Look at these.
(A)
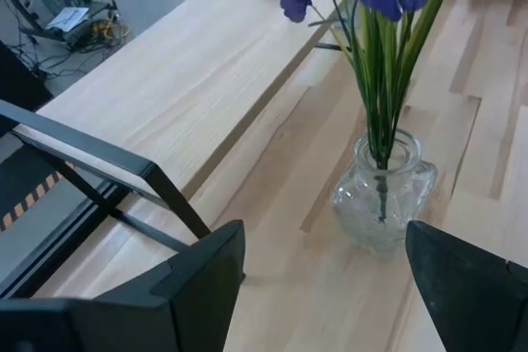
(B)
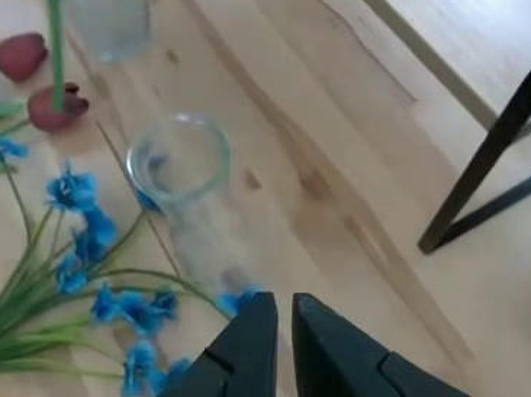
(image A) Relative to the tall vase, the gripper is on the left.
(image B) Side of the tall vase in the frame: left.
